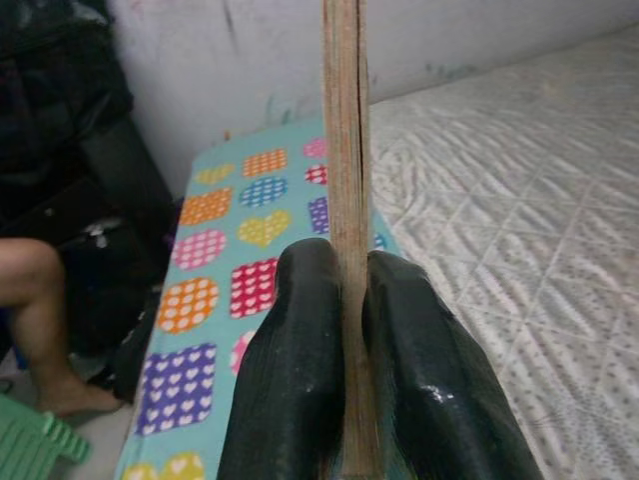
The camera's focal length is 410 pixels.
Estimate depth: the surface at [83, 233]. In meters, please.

Depth: 1.081 m.

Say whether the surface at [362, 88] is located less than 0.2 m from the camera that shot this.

yes

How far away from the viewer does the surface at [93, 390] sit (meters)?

1.012 m or so.

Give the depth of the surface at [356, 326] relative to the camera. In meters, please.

0.096 m.

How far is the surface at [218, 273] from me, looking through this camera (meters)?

About 0.811 m from the camera.

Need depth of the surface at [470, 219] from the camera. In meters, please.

Looks like 0.759 m.

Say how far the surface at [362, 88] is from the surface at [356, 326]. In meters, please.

About 0.057 m.

